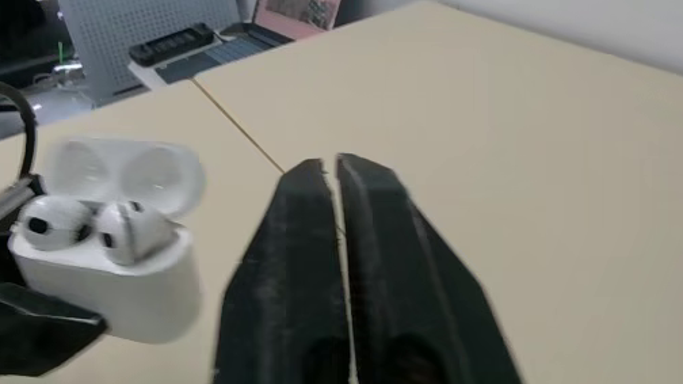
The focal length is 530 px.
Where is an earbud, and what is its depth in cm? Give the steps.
Position in the image: (133, 231)
Edges: (101, 243), (160, 214)
Size in pixels = sqrt((160 - 101)**2 + (243 - 214)**2) = 66 px
Actual size ~ 1.7 cm
Distance = focal length * actual size / size in pixels = 530 * 1.7 / 66 = 13.7 cm
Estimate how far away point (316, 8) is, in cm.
107.7
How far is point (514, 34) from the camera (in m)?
0.70
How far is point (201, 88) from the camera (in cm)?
69.2
